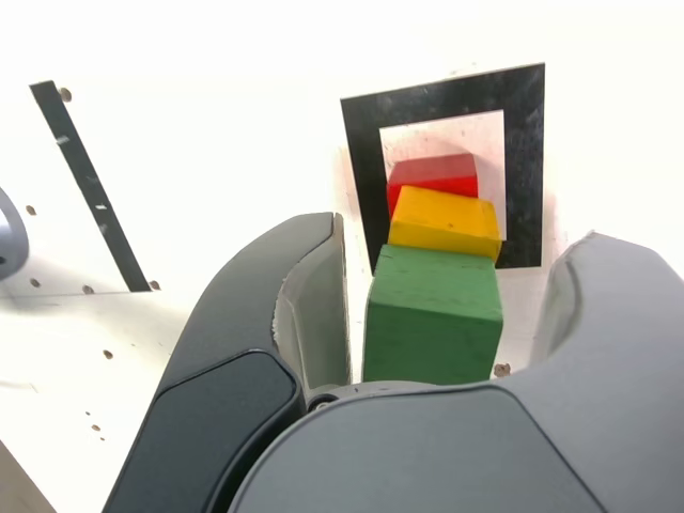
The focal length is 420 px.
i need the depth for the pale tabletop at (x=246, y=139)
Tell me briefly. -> From the lens, the pale tabletop at (x=246, y=139) is about 23.8 cm away.
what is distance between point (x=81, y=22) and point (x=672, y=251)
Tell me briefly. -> distance from point (x=81, y=22) to point (x=672, y=251) is roughly 33.9 cm
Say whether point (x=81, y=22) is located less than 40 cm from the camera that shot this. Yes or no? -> Yes
